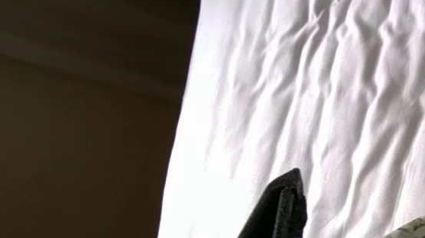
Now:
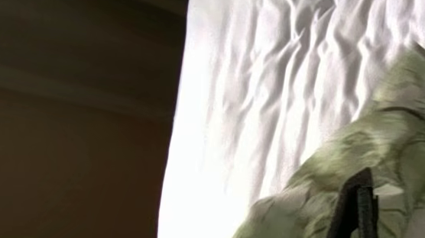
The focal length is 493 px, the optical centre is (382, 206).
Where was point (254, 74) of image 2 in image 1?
[268, 55]
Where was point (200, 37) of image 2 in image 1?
[214, 15]
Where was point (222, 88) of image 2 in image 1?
[234, 69]
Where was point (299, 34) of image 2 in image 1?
[317, 16]
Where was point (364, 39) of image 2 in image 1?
[386, 24]
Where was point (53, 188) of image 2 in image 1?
[58, 162]
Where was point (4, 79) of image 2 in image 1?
[12, 49]
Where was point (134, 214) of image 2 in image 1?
[138, 193]
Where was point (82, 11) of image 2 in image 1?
out of view
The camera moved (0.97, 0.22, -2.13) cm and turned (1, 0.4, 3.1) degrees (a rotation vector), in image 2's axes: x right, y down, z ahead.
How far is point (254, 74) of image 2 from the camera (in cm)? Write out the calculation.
Match in image 1: (268, 55)
Lens distortion: small
With the camera's turn undone = (268, 55) rotated by (-1, -0.4, -3.1) degrees = (257, 71)
Disparity in x = 257 - 254 = 3 px, too small to triangulate
Depth by eye ≈ 62.7 cm
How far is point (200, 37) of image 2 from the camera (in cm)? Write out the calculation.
Match in image 1: (214, 15)
Lens distortion: small
With the camera's turn undone = (214, 15) rotated by (-1, -0.4, -3.1) degrees = (201, 34)
Disparity in y = 34 - 37 = -3 px, too small to triangulate
Depth by eye ≈ 71.0 cm
